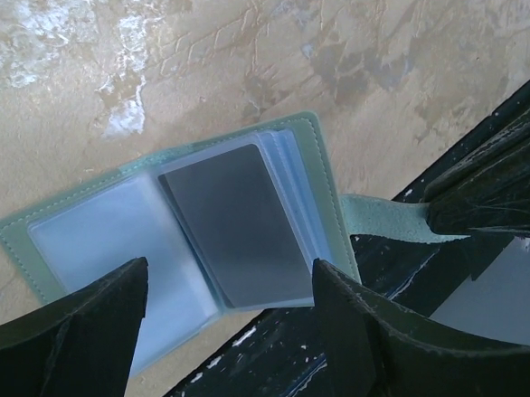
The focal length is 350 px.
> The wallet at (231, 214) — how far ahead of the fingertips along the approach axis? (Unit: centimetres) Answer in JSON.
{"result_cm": 3}
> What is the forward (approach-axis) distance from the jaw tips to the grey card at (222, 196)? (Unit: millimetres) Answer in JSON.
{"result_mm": 32}
